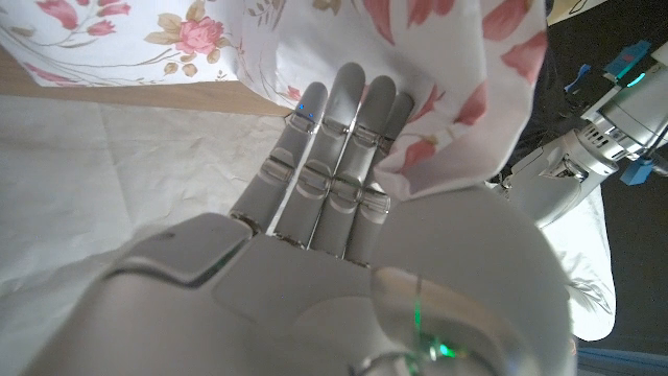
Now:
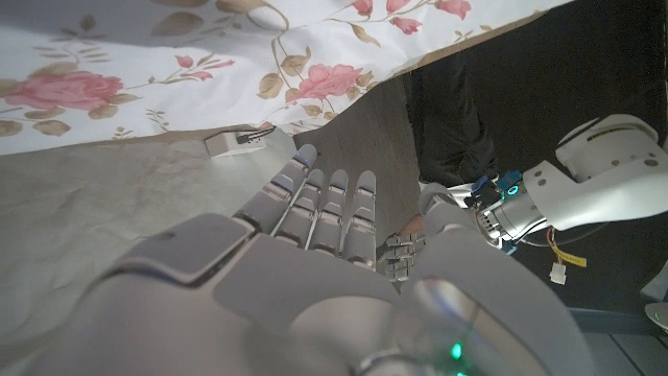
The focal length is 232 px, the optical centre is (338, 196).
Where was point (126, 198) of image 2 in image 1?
[229, 150]
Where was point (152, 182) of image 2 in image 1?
[246, 142]
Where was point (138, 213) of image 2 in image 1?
[235, 161]
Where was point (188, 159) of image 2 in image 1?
[272, 130]
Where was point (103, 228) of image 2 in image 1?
[214, 166]
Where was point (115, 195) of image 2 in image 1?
[222, 146]
